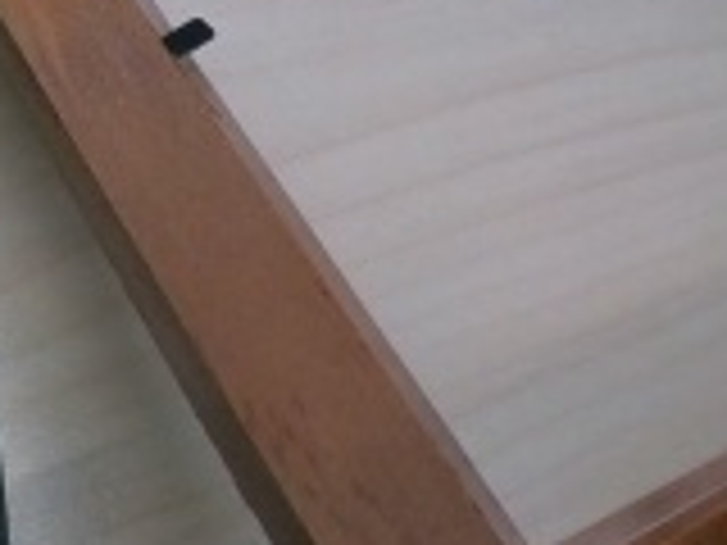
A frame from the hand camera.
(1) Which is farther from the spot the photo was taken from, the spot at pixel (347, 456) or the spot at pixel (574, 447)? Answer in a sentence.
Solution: The spot at pixel (574, 447) is farther.
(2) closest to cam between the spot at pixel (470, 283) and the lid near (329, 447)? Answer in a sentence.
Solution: It looks like the lid near (329, 447) is nearer.
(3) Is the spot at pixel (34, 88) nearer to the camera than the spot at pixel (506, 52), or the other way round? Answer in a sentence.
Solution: The spot at pixel (34, 88) is closest.
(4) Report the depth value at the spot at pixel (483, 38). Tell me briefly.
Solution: 200 millimeters from the camera.
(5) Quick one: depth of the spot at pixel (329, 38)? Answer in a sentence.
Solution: The depth is 181 millimeters.
